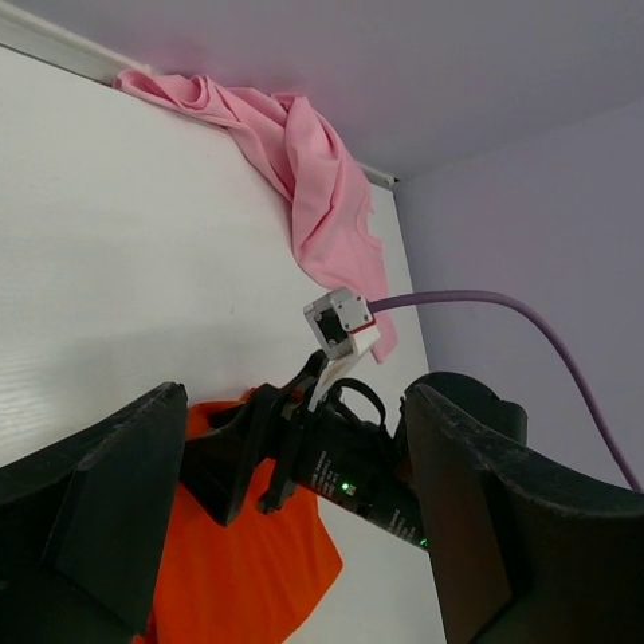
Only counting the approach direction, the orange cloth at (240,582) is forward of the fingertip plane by 2.1 cm.
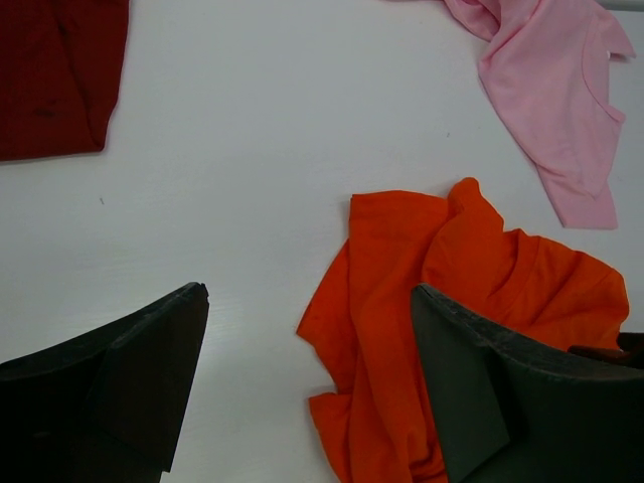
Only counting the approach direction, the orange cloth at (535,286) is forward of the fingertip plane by 14.6 cm.
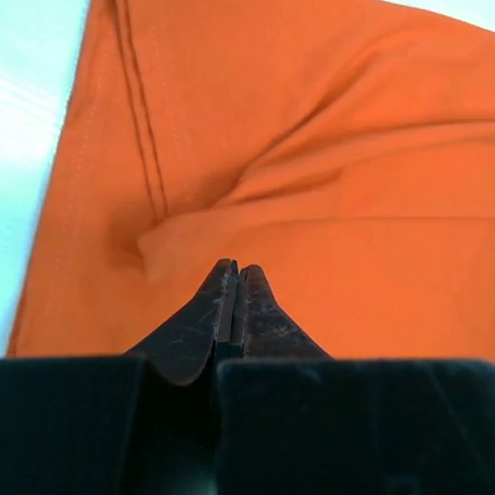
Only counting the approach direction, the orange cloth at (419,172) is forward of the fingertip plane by 14.3 cm.
